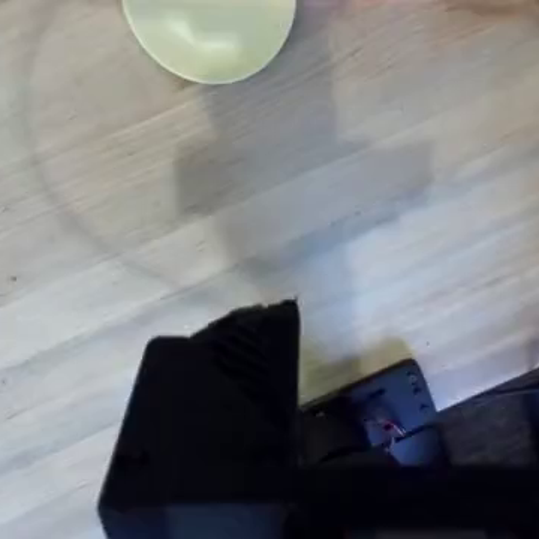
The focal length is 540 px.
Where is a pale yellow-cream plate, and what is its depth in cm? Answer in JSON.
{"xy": [211, 35], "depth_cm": 37.6}
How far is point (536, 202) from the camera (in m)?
0.46
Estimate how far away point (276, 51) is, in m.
0.38
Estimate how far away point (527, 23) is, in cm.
40.8
